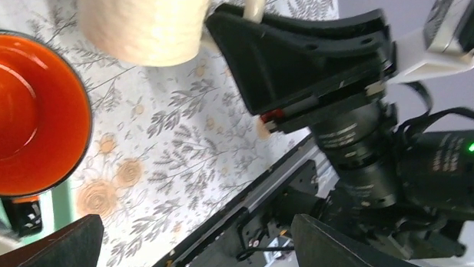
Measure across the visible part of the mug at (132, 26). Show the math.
Actual size ~ 8.7 cm
Edge pixels: (80, 26), (202, 26)
Size in the image = 202 - 80 = 122 px
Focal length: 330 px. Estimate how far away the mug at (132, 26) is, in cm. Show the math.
Depth = focal length * actual size / size in the image = 330 * 8.7 / 122 = 23.5 cm
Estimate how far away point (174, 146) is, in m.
0.367
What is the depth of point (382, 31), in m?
0.226
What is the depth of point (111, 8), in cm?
21.4
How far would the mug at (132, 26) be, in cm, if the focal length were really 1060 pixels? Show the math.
Depth = focal length * actual size / size in the image = 1060 * 8.7 / 122 = 75.6 cm
